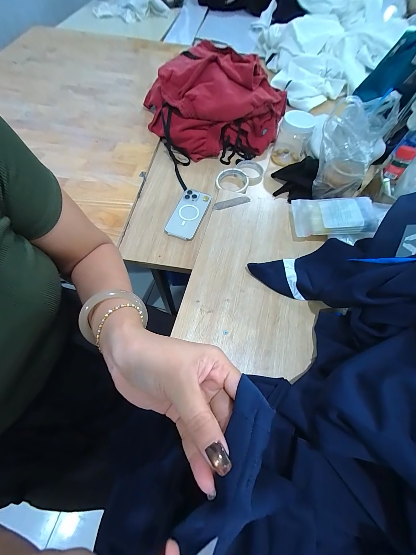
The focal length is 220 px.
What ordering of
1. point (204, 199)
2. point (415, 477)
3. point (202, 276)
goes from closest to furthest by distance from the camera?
point (415, 477)
point (202, 276)
point (204, 199)

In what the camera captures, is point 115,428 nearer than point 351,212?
Yes

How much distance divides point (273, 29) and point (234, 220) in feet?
3.632

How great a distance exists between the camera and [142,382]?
0.556ft

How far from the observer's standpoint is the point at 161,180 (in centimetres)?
66.8

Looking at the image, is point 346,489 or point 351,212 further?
point 351,212

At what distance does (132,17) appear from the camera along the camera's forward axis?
3.588 feet

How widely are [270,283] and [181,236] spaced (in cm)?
25.1

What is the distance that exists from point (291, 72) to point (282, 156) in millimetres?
511

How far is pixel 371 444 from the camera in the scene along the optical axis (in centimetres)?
22.4

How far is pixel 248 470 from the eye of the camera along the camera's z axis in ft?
0.441

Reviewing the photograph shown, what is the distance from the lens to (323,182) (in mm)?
588

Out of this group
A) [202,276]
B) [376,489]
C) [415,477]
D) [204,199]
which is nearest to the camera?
[415,477]

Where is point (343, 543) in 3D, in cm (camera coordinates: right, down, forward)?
(13.6, 26.7, 22.4)

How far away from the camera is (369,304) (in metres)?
0.349

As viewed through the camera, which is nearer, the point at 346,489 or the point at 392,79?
the point at 346,489

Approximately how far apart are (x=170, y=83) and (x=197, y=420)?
0.839m

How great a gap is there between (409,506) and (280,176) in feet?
2.331

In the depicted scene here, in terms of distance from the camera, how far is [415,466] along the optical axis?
0.657 feet

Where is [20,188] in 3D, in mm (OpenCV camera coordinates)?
(-172, -82, 204)

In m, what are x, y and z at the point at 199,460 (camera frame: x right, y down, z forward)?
(-0.006, 0.126, 0.153)

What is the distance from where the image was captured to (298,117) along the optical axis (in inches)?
24.87

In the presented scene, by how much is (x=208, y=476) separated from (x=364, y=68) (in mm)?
1370
